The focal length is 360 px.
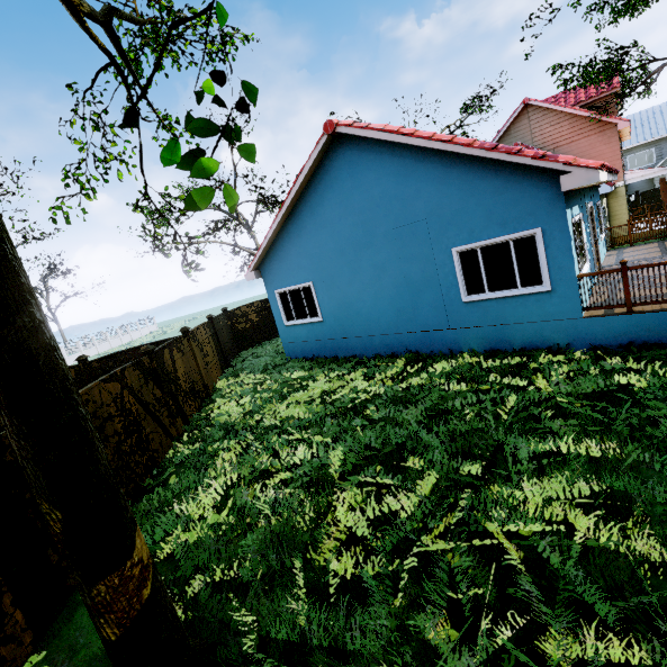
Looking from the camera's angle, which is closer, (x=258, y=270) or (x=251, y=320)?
(x=258, y=270)

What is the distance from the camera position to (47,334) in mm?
2494

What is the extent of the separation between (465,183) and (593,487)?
6743 millimetres

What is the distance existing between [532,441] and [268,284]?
422 inches

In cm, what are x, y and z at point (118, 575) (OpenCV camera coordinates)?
(-163, 183, 280)

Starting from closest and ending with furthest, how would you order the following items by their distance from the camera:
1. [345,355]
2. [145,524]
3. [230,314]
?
[145,524] < [345,355] < [230,314]

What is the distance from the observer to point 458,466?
5248 mm

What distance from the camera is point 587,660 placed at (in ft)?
9.39

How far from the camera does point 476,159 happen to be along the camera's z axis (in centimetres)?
805

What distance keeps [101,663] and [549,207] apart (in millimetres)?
9984

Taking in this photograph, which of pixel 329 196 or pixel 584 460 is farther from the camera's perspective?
pixel 329 196

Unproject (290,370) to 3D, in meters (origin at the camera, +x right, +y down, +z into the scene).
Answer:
(-1.50, 1.28, 12.66)

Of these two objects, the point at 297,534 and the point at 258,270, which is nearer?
the point at 297,534

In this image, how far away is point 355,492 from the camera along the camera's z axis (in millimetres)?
5304

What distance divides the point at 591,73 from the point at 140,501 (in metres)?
23.4

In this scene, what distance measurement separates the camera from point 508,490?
4.39 meters

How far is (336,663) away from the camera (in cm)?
321

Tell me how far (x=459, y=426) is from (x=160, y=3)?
989 cm

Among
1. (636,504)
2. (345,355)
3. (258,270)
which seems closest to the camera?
(636,504)

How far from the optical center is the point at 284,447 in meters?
7.17

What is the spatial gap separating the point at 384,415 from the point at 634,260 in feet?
35.4

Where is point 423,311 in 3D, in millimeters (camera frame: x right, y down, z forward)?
(2526, -649, 10100)

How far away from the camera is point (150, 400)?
27.5 feet
